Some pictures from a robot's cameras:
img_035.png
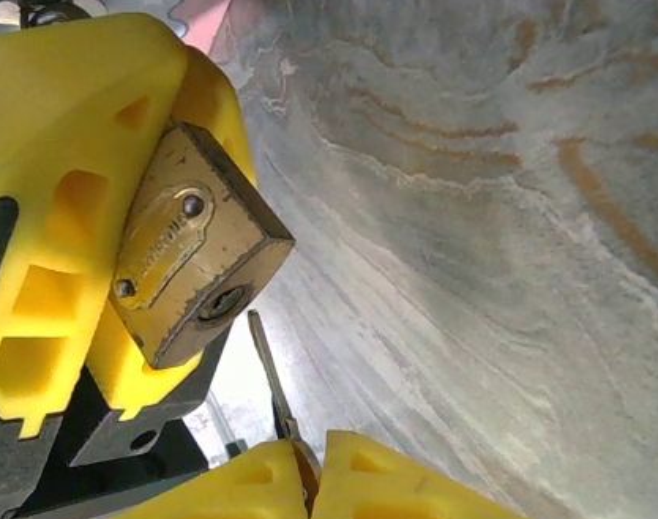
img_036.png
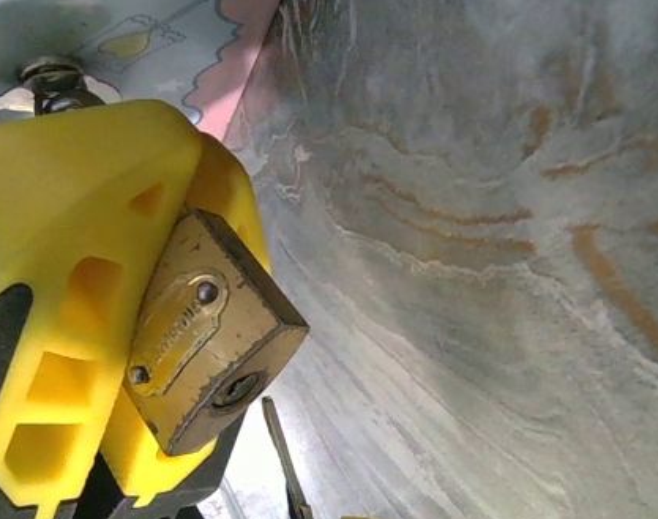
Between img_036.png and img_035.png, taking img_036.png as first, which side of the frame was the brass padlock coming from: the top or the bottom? the bottom
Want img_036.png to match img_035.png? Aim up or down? down
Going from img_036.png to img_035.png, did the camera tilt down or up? down
